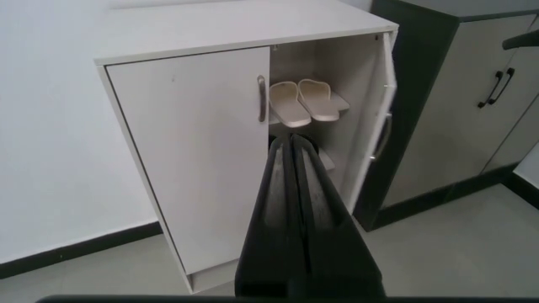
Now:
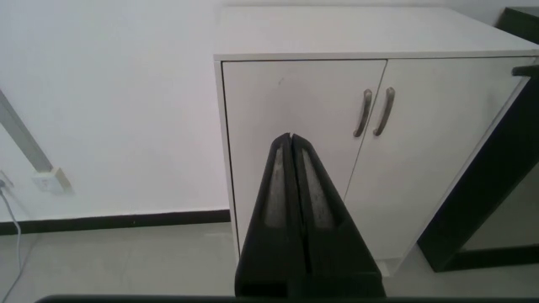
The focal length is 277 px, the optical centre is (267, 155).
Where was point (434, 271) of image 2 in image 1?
[366, 231]
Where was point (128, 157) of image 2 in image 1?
[37, 186]
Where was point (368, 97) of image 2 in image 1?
[262, 82]
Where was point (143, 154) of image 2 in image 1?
[55, 179]
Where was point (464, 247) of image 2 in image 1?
[383, 205]
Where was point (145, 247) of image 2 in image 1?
[79, 280]
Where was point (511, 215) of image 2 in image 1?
[412, 169]
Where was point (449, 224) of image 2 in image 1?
[369, 187]
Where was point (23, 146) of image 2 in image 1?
out of view
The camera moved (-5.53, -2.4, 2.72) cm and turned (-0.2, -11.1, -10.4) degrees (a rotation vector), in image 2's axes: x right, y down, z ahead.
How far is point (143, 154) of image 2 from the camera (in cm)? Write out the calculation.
In image 1: (55, 179)
Lens distortion: small
Corrected for the turn = (55, 179) rotated by (0.2, 11.1, 10.4) degrees = (129, 146)
Disparity in x = 129 − 143 = -14 px
Pixels from centre = 129 − 267 = -138 px
Depth = (focal length × move right − pixels from centre × move ahead) / disparity = (277 × (-5.53) − (-138) × 2.72) / (-14) = (-1531.81 − (-375.36)) / (-14) = -1156.45 / (-14) = 82.6 cm
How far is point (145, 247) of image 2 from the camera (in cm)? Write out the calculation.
In image 1: (79, 280)
Lens distortion: small
Corrected for the turn = (79, 280) rotated by (0.2, 11.1, 10.4) degrees = (133, 238)
Disparity in x = 133 − 145 = -12 px
Pixels from centre = 133 − 267 = -134 px
Depth = (focal length × move right − pixels from centre × move ahead) / disparity = (277 × (-5.53) − (-134) × 2.72) / (-12) = (-1531.81 − (-364.48)) / (-12) = -1167.33 / (-12) = 97.3 cm
